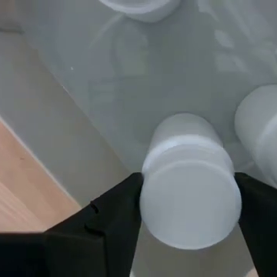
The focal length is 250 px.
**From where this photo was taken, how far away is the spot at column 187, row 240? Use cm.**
8.3cm.

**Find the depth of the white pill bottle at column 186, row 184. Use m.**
0.079m.

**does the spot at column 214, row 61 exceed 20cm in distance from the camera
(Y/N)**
N.

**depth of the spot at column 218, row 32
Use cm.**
12.7cm.

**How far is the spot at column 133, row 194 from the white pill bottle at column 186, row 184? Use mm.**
18mm.

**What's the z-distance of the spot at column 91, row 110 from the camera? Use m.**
0.153m.

